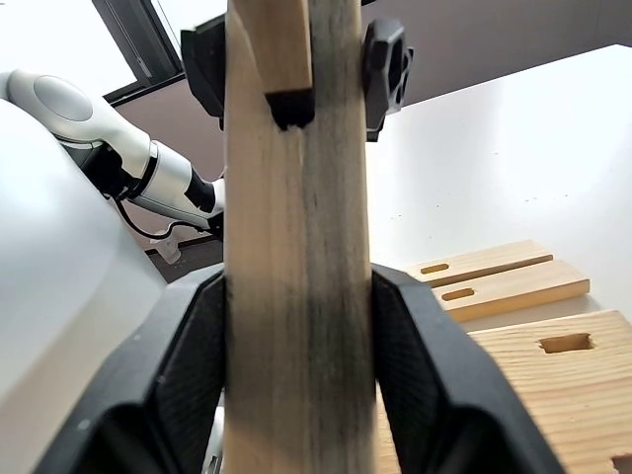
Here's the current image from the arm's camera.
the depth at the surface at <371, 92>? Reply in plain English.
Depth: 3.7 in.
Compute the depth of the surface at <258, 381> in camera coordinates. Reply in plain English.
Maybe 3.2 in.
From where this photo was taken, how far away is the surface at <349, 75>? Reply in plain English.
3.5 in, roughly.
What's the distance to the surface at <529, 399> from the camera position? Reply in plain English.
I'd estimate 8.4 in.
Find the distance between the surface at <33, 147> and the camera. Reply in plain English.
Estimated at 7.6 in.
How much distance separates the camera from the surface at <282, 325>? Reply in plain English.
It's roughly 3.2 in from the lens.
Based on this photo, what's the distance between the surface at <282, 325> and the surface at <33, 147>? Reply in plain English.
My estimate is 8.8 in.
